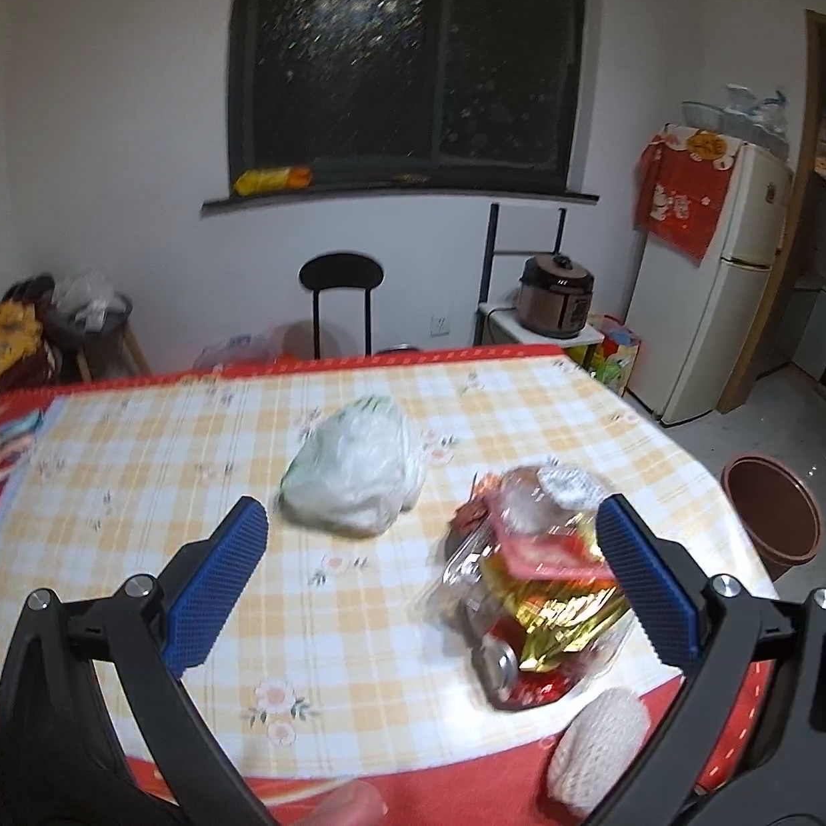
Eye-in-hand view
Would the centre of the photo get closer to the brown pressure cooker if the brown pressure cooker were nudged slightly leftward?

yes

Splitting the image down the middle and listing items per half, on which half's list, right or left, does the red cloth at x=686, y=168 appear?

right

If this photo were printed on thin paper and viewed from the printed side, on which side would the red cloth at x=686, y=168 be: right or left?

right

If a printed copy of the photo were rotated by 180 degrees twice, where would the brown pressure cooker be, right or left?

right

